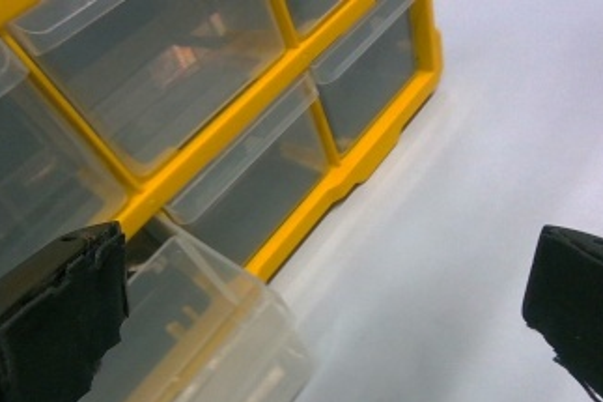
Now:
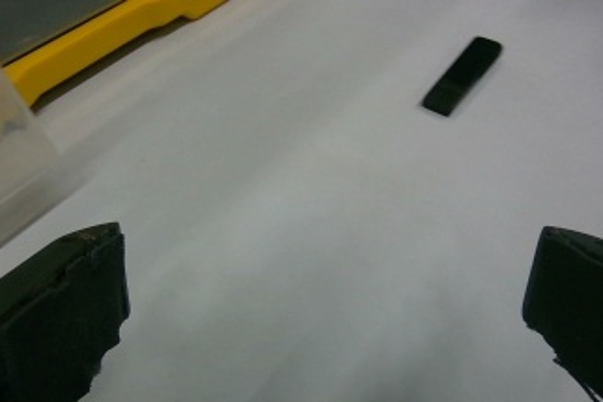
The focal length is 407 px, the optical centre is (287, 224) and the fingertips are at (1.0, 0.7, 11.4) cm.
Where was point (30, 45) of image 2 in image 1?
[257, 246]
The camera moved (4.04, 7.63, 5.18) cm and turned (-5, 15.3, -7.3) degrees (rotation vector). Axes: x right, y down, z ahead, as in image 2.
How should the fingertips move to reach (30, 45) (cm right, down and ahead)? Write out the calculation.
Same point in image 1: (257, 246)
Lens distortion: small
Without the rotation = (257, 246) rotated by (5, -15.3, 7.3) degrees = (143, 199)
Shift in y = 199 - 45 = 154 px
Pixels from centre = 199 - 224 = -25 px
Depth = (focal length * move down - pixels from centre * move ahead) / shift = (407 * 7.63 - (-25) * 5.18) / 154 = (3105.41 - (-129.5)) / 154 = 3234.91 / 154 = 21.0 cm
Right of the camera: about -13.4 cm
Down from the camera: about -9.3 cm
Offset = (right, down, depth) - fingertips = (-13.4, -9.3, 21.0) - (1.0, 0.7, 11.4) = (-14.4, -10.0, 9.6) cm
Would closing now pinch that exact spot? no
